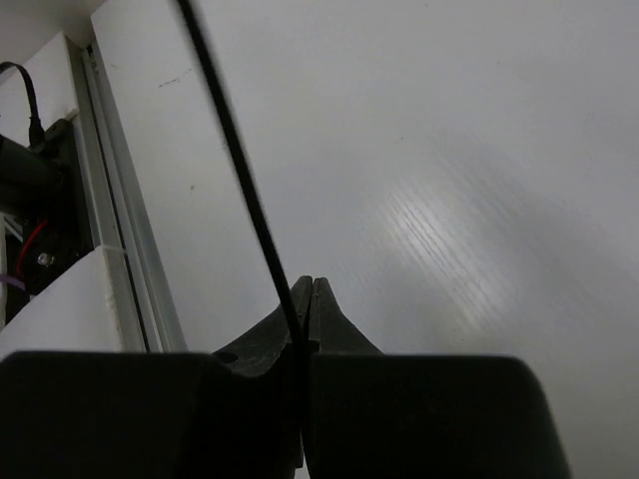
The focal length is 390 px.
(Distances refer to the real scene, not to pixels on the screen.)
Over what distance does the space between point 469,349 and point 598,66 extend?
163 mm

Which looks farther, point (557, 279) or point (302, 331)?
point (557, 279)

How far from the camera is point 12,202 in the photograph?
0.332 metres

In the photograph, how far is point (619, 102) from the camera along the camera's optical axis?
0.192 metres

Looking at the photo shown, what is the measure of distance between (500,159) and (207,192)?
7.95 inches

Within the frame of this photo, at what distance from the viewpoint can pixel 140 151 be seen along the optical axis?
1.153 ft

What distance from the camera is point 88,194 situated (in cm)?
35.4

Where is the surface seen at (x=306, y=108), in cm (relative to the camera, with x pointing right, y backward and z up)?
(-1.6, -28.2, 9.3)

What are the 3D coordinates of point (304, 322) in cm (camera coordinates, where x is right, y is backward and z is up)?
(-0.6, -9.8, -2.2)

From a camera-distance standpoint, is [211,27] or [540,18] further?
[211,27]

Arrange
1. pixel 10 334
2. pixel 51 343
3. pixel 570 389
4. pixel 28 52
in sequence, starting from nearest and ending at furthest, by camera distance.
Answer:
pixel 570 389
pixel 51 343
pixel 10 334
pixel 28 52

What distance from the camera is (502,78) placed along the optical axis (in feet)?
0.736

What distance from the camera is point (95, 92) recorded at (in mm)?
457

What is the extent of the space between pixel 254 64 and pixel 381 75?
0.405 feet

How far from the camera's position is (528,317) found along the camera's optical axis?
173 mm

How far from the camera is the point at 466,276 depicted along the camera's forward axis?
19.1 centimetres

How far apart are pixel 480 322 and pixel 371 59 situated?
19.3 centimetres
